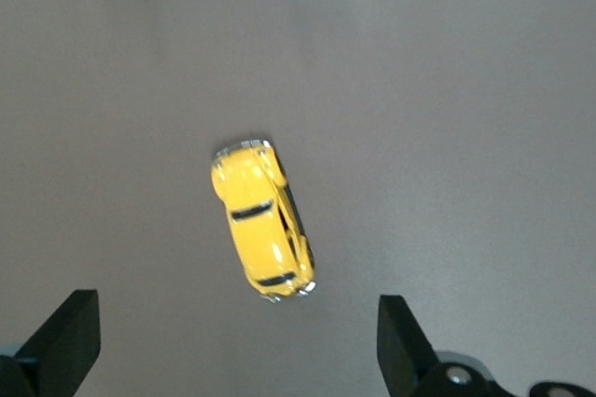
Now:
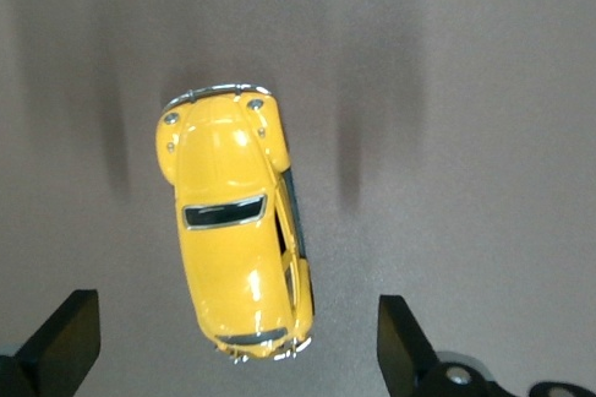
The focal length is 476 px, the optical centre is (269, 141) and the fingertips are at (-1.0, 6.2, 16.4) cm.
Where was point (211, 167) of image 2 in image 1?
[242, 189]
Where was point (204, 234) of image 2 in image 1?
[243, 224]
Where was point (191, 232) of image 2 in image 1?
[236, 224]
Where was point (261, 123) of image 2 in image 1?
[266, 162]
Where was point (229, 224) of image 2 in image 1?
[255, 217]
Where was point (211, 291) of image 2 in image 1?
[250, 254]
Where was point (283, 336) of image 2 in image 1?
[294, 277]
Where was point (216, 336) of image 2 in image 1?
[256, 281]
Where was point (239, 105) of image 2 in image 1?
[253, 153]
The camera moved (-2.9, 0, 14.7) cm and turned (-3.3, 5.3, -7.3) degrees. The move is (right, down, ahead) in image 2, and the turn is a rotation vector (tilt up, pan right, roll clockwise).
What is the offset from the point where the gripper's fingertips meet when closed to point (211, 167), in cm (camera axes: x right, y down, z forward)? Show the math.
Same point in image 1: (242, 189)
Lens distortion: small
Without the rotation = (242, 189) rotated by (3.3, -5.3, 7.3) degrees = (194, 155)
Shift in x = 194 - 211 = -17 px
Pixels from centre = 194 - 269 = -75 px
Depth = (focal length * move right - pixels from centre * move ahead) / shift = (476 * (-2.9) - (-75) * 14.7) / (-17) = (-1380.4 - (-1102.5)) / (-17) = -277.9 / (-17) = 16.3 cm
Right of the camera = (x - centre x) * depth / focal length = (211 - 269) * 16.3 / 476 = -2.0 cm
Down from the camera = (y - centre y) * depth / focal length = (167 - 141) * 16.3 / 476 = 0.9 cm
From the fingertips = (right, down, depth) - fingertips = (-2.0, 0.9, 16.3) - (-1.0, 6.2, 16.4) = (-1.0, -5.3, -0.1) cm
Between the fingers? no
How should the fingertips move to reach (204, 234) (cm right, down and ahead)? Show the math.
Same point in image 1: (243, 224)
Lens distortion: small
Without the rotation = (243, 224) rotated by (3.3, -5.3, 7.3) degrees = (190, 190)
Shift in y = 190 - 234 = -44 px
Pixels from centre = 190 - 141 = 49 px
Depth = (focal length * move down - pixels from centre * move ahead) / shift = (476 * 0 - 49 * 14.7) / (-44) = (0 - 720.3) / (-44) = -720.3 / (-44) = 16.4 cm
Right of the camera = (x - centre x) * depth / focal length = (204 - 269) * 16.4 / 476 = -2.2 cm
Down from the camera = (y - centre y) * depth / focal length = (234 - 141) * 16.4 / 476 = 3.2 cm
From the fingertips = (right, down, depth) - fingertips = (-2.2, 3.2, 16.4) - (-1.0, 6.2, 16.4) = (-1.2, -3.0, 0.0) cm
Between the fingers? no
